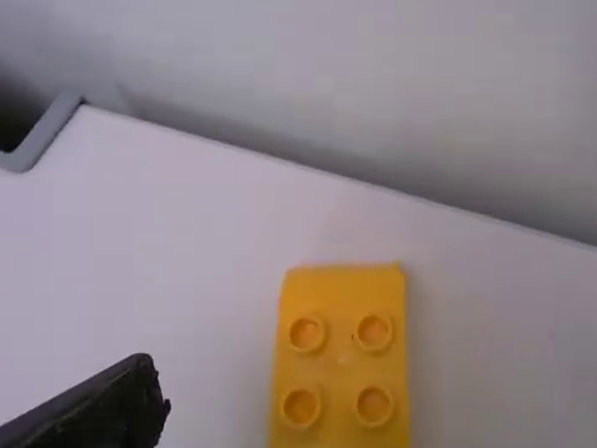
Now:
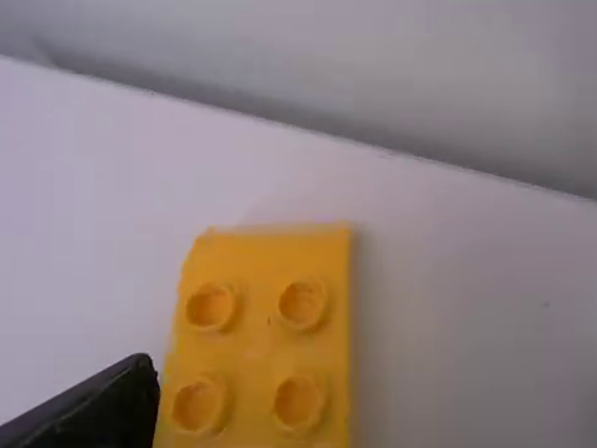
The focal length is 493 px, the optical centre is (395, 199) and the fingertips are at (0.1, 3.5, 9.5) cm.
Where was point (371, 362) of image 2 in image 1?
[418, 375]
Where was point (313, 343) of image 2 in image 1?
[382, 361]
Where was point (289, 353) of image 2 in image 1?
[366, 368]
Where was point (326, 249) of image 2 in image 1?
[389, 288]
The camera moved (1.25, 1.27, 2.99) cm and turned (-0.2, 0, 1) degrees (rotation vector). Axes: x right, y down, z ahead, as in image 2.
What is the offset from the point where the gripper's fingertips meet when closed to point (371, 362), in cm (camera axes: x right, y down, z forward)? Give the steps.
In image 1: (418, 375)
Lens distortion: small
Corrected for the turn = (418, 375) rotated by (0.2, 0, -1) degrees = (421, 373)
Disparity in x = 421 - 371 = 50 px
Pixels from centre = 421 - 395 = 26 px
Depth = (focal length * move right - pixels from centre * move ahead) / disparity = (493 * 1.25 - 26 * 2.99) / 50 = (616.25 - 77.74) / 50 = 538.51 / 50 = 10.8 cm
Right of the camera = (x - centre x) * depth / focal length = (371 - 395) * 10.8 / 493 = -0.5 cm
Down from the camera = (y - centre y) * depth / focal length = (362 - 199) * 10.8 / 493 = 3.6 cm
From the fingertips = (right, down, depth) - fingertips = (-0.5, 3.6, 10.8) - (0.1, 3.5, 9.5) = (-0.6, 0.1, 1.3) cm
Is that point where the fingertips would close? maybe
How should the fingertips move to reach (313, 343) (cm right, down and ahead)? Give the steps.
In image 1: (382, 361)
Lens distortion: small
Corrected for the turn = (382, 361) rotated by (0.2, 0, -1) degrees = (385, 359)
Disparity in x = 385 - 313 = 72 px
Pixels from centre = 385 - 395 = -10 px
Depth = (focal length * move right - pixels from centre * move ahead) / disparity = (493 * 1.25 - (-10) * 2.99) / 72 = (616.25 - (-29.9)) / 72 = 646.15 / 72 = 9.0 cm
Right of the camera = (x - centre x) * depth / focal length = (313 - 395) * 9.0 / 493 = -1.5 cm
Down from the camera = (y - centre y) * depth / focal length = (343 - 199) * 9.0 / 493 = 2.6 cm
From the fingertips = (right, down, depth) - fingertips = (-1.5, 2.6, 9.0) - (0.1, 3.5, 9.5) = (-1.6, -0.9, -0.5) cm
Is that point where the fingertips would close? maybe
